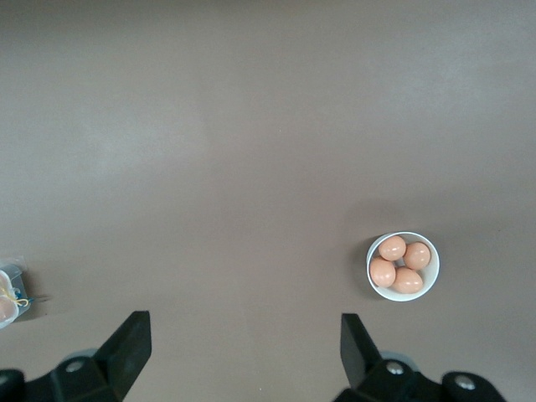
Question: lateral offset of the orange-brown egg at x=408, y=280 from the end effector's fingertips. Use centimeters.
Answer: Right: 23.4 cm.

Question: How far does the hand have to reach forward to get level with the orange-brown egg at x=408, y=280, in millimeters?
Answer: Approx. 338 mm.

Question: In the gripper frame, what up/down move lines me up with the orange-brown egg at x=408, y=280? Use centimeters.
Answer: Down: 10.6 cm.

